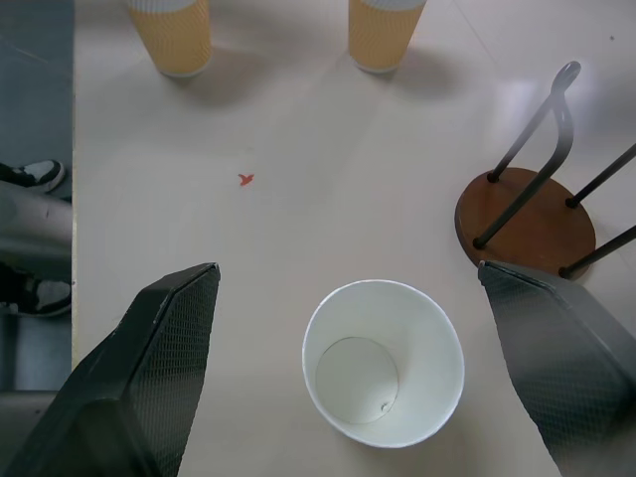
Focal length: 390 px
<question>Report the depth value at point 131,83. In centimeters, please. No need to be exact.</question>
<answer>35 centimetres.</answer>
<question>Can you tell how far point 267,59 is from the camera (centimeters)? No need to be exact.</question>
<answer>37 centimetres.</answer>
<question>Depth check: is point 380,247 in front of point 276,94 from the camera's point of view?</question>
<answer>Yes.</answer>
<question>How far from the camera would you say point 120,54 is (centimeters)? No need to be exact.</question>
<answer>37 centimetres.</answer>
